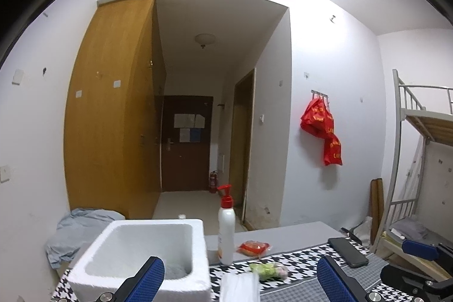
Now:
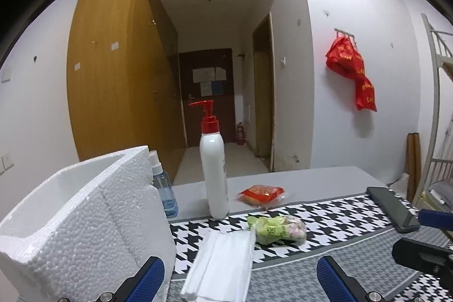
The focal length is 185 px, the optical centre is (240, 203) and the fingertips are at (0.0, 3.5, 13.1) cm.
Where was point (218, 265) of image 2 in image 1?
[238, 293]
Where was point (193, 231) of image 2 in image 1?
[211, 274]
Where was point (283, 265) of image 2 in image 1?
[276, 291]
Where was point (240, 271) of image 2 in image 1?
[252, 295]
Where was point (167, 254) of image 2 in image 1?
[208, 289]
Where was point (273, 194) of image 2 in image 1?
[263, 248]
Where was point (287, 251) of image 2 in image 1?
[276, 284]
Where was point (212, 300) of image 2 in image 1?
out of view
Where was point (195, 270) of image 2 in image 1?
[224, 297]
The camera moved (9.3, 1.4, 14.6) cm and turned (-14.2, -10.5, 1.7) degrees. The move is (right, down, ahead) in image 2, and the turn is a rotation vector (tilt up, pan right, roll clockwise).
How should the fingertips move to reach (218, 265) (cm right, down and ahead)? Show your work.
Same point in image 1: (238, 293)
Lens distortion: small
With the camera's turn undone = (238, 293) rotated by (14.2, 10.5, -1.7) degrees = (273, 242)
Shift in x = 273 - 218 = 55 px
Pixels from centre = 273 - 240 = 33 px
Depth = (focal length * move right - pixels from centre * move ahead) / shift = (185 * 9.3 - 33 * 14.6) / 55 = (1720.5 - 481.8) / 55 = 1238.7 / 55 = 22.5 cm
Right of the camera ~ -2.7 cm
Down from the camera ~ 7.9 cm
Offset = (right, down, depth) - fingertips = (-2.7, 7.9, 22.5) - (0.0, 3.5, 13.1) = (-2.7, 4.4, 9.4) cm
Between the fingers? no
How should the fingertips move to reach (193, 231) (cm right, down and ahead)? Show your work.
Same point in image 1: (211, 274)
Lens distortion: small
With the camera's turn undone = (211, 274) rotated by (14.2, 10.5, -1.7) degrees = (247, 225)
Shift in x = 247 - 193 = 54 px
Pixels from centre = 247 - 240 = 7 px
Depth = (focal length * move right - pixels from centre * move ahead) / shift = (185 * 9.3 - 7 * 14.6) / 54 = (1720.5 - 102.2) / 54 = 1618.3 / 54 = 30.0 cm
Right of the camera ~ -7.8 cm
Down from the camera ~ 4.7 cm
Offset = (right, down, depth) - fingertips = (-7.8, 4.7, 30.0) - (0.0, 3.5, 13.1) = (-7.8, 1.2, 16.9) cm
Between the fingers? no
